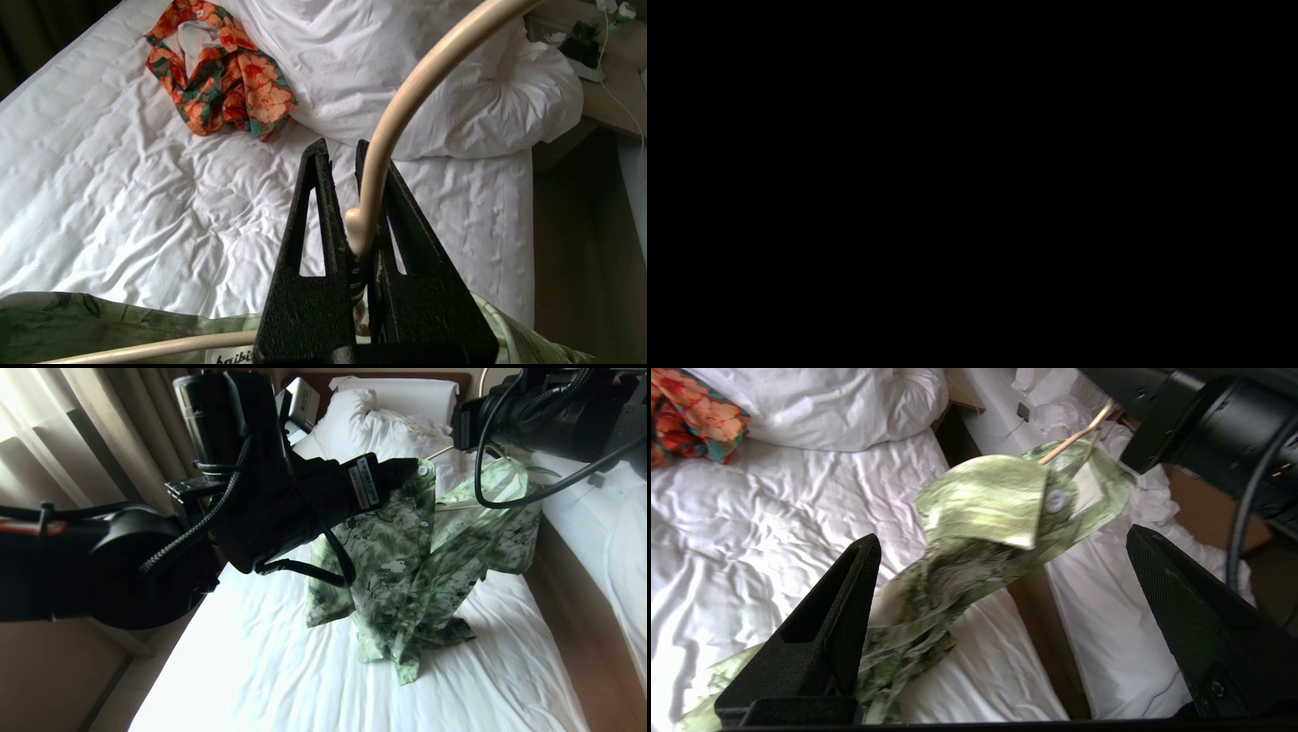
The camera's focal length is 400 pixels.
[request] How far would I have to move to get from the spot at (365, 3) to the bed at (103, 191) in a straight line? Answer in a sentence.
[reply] My estimate is 0.618 m.
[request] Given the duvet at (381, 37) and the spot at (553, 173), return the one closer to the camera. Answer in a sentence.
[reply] It's the duvet at (381, 37).
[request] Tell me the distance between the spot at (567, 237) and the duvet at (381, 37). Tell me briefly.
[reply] Around 1.411 m, point to point.
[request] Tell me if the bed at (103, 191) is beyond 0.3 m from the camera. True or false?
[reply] true
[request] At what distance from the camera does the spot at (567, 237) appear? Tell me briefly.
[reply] Roughly 1.711 m.
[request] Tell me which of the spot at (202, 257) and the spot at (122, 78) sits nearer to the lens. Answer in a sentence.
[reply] The spot at (202, 257) is nearer the lens.
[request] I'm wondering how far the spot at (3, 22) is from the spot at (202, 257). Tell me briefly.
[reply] Just about 1.247 m.
